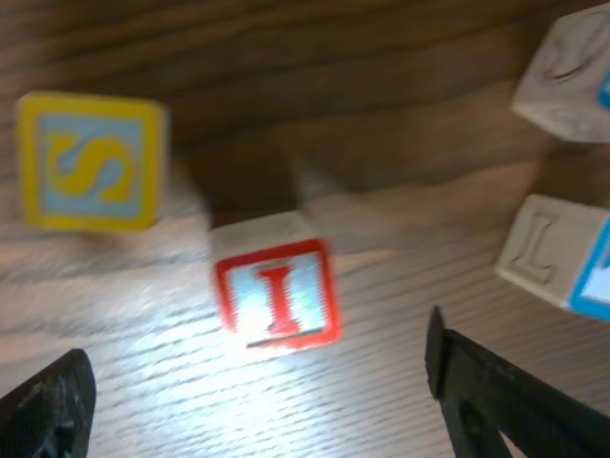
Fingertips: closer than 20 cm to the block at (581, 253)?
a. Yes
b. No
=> a.
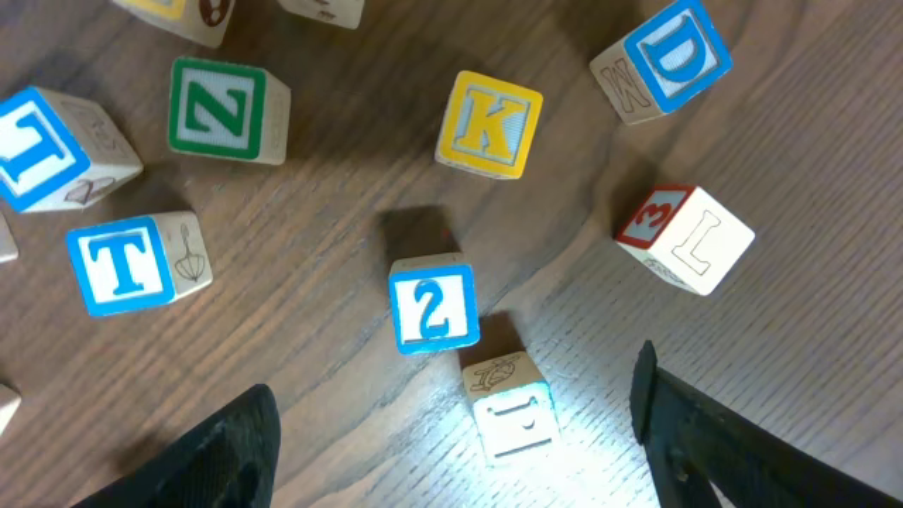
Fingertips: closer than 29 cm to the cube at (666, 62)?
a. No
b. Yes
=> b.
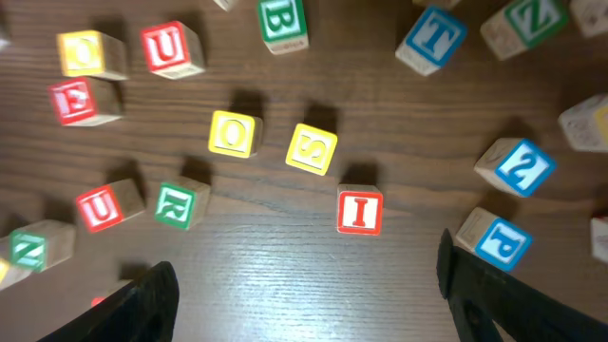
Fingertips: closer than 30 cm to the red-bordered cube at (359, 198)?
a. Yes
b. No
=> a.
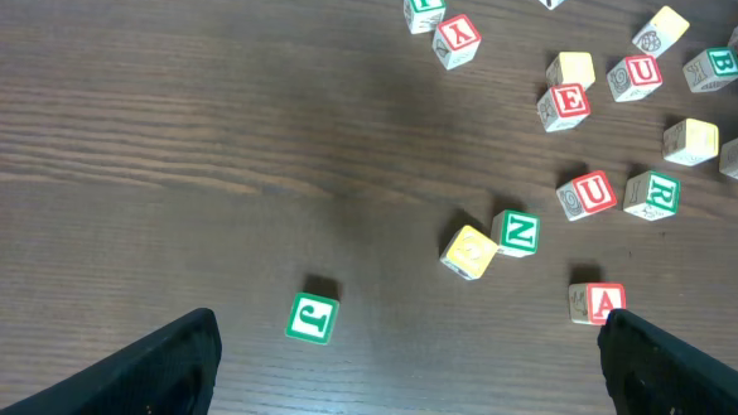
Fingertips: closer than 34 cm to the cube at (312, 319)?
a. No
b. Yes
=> b.
